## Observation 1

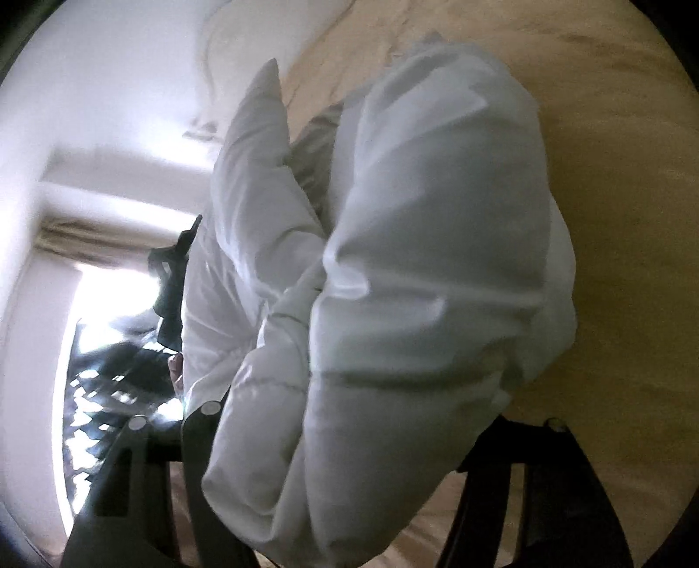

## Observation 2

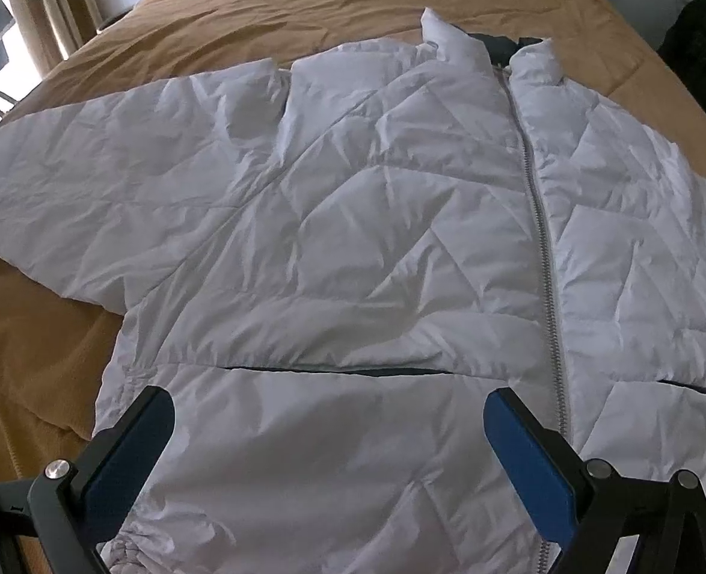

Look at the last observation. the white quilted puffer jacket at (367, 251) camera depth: 0.26 meters
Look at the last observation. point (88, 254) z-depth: 0.23 meters
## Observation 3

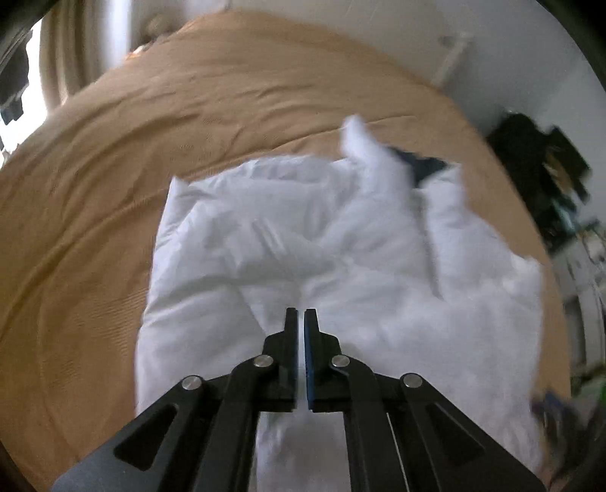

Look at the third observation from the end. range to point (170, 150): 1.43 meters
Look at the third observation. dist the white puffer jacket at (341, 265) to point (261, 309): 0.08 meters
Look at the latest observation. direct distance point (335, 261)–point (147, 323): 0.15 meters
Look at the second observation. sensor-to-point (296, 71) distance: 0.37 meters
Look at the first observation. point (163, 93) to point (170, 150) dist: 0.47 meters
